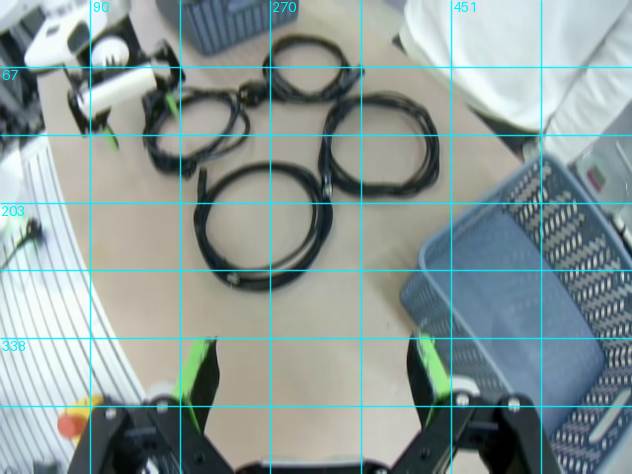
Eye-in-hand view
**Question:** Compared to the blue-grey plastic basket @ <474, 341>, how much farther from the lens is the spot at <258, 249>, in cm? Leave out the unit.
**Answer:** 15.4

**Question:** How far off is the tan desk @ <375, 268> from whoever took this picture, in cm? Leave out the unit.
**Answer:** 41.3

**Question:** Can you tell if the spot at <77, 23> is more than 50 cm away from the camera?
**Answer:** No.

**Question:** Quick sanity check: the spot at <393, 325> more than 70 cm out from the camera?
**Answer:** No.

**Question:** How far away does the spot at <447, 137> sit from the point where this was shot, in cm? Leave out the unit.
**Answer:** 48.0

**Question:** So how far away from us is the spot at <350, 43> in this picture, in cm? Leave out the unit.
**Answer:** 54.9

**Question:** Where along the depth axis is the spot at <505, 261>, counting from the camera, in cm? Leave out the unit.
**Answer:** 41.3

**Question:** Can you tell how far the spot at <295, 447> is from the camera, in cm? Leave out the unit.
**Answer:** 34.3

